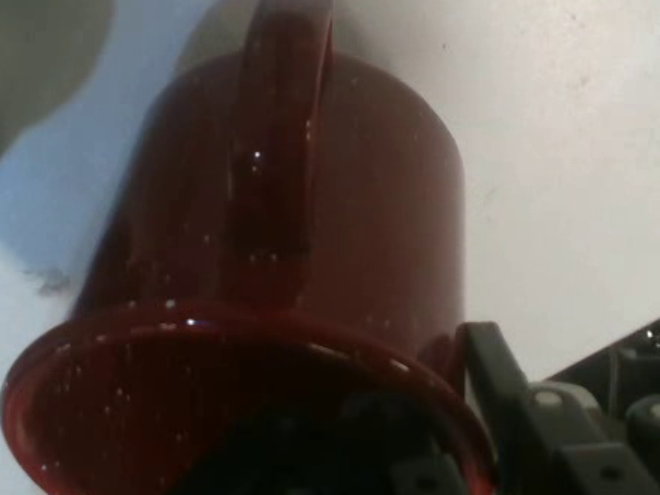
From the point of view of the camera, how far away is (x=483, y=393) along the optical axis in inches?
6.06

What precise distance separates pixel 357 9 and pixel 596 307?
12.7cm

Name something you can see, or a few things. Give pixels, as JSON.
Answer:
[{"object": "handle", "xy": [274, 119]}]

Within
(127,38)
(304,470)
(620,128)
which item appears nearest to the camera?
(304,470)

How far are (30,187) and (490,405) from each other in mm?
161

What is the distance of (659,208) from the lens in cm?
28.1

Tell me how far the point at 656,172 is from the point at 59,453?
18.8 cm

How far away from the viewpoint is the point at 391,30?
0.24m

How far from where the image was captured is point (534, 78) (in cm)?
25.5

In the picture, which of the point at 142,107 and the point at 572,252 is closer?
the point at 142,107

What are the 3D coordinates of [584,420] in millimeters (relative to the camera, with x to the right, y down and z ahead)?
(36, 25, 134)

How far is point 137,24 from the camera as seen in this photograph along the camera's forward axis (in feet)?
0.77

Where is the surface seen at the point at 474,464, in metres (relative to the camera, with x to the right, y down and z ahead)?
(0.023, 0.035, 0.149)

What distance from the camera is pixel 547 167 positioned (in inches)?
10.63

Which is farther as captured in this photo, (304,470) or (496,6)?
(496,6)

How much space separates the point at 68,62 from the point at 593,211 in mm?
159

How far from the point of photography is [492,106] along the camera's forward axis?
0.847ft

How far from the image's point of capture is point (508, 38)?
0.25 m
